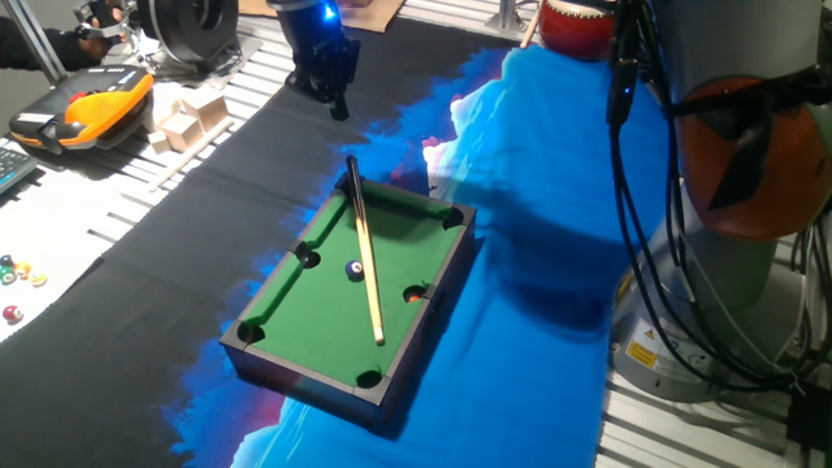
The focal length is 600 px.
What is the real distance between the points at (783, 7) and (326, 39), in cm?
48.0
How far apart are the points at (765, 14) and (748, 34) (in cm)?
1.6
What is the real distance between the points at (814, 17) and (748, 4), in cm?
4.9
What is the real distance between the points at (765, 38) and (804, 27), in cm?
2.6
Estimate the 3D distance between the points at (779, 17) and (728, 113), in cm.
7.5
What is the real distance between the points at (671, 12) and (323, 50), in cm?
42.9
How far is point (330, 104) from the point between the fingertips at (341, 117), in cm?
3.5
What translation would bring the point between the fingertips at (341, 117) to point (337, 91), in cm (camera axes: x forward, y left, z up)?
-2.7, 0.2, 3.0
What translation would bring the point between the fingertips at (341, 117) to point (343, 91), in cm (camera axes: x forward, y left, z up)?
-3.0, -0.7, 2.9
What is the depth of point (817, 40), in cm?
44.2
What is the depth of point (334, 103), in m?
0.810
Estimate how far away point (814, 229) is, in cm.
48.3
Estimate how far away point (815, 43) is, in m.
0.442
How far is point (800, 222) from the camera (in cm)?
48.0
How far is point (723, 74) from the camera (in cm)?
46.6
